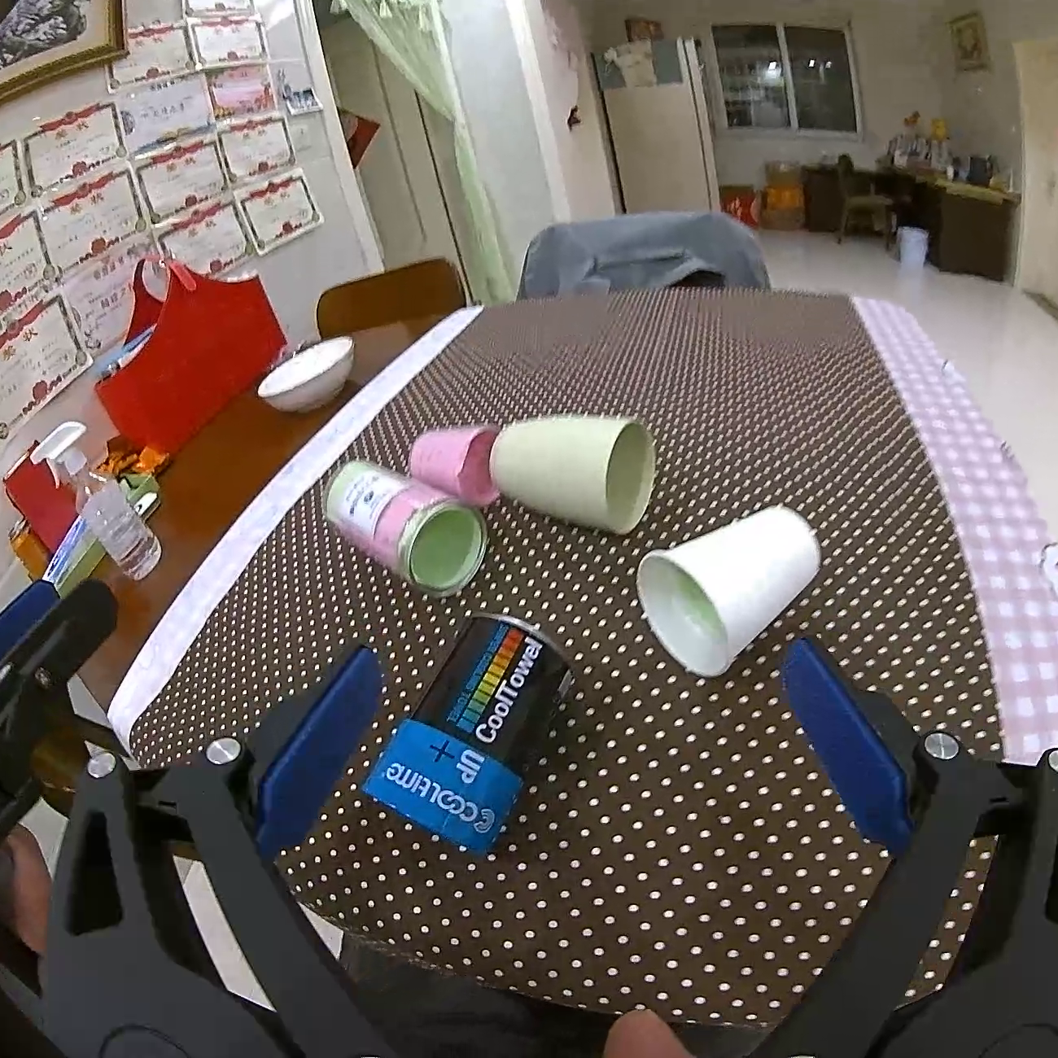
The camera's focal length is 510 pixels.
(1) What gripper opening do I need for the white paper cup at pixel 708,592?
Solution: 5.9 centimeters.
(2) whats closer to the camera the white bowl at pixel 305,383 or the white paper cup at pixel 708,592
Solution: The white paper cup.
